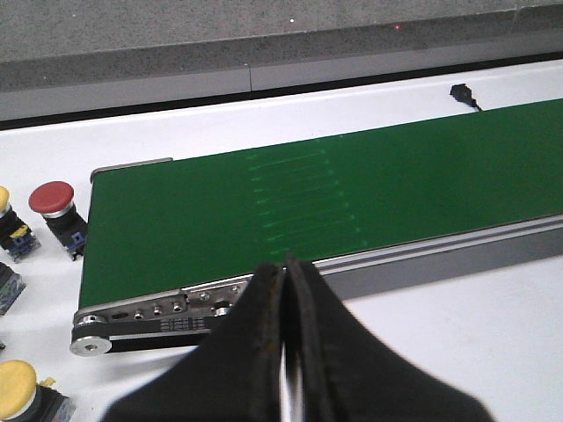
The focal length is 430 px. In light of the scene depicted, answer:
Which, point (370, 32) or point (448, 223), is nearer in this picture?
point (448, 223)

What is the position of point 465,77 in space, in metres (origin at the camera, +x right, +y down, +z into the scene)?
(0.273, -0.169, 0.646)

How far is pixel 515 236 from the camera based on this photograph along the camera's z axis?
380 mm

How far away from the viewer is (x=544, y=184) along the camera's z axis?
399 mm

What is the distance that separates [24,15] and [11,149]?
19.7 cm

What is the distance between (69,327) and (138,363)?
0.076m

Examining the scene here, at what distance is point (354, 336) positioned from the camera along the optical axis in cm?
7.9

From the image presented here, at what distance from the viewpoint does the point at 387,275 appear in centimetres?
38.3

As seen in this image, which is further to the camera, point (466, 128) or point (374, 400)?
point (466, 128)

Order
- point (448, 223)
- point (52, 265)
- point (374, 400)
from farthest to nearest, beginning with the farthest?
1. point (52, 265)
2. point (448, 223)
3. point (374, 400)

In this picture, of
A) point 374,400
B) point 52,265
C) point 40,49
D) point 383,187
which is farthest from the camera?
point 40,49

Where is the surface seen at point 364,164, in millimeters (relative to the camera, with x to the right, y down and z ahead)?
(81, -26, 422)

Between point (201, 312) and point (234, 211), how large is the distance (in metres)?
0.092

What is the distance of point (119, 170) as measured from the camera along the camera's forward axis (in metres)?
0.423

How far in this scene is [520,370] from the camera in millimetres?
353

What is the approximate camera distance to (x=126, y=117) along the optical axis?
59.5cm

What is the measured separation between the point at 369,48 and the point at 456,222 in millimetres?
315

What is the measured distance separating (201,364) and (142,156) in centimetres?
50.3

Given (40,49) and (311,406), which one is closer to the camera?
(311,406)

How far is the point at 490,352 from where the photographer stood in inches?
14.34

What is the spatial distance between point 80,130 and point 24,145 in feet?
0.227

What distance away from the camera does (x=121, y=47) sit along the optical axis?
53.4 cm

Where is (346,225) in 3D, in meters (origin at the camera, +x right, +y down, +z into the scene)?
(0.055, 0.029, 0.371)
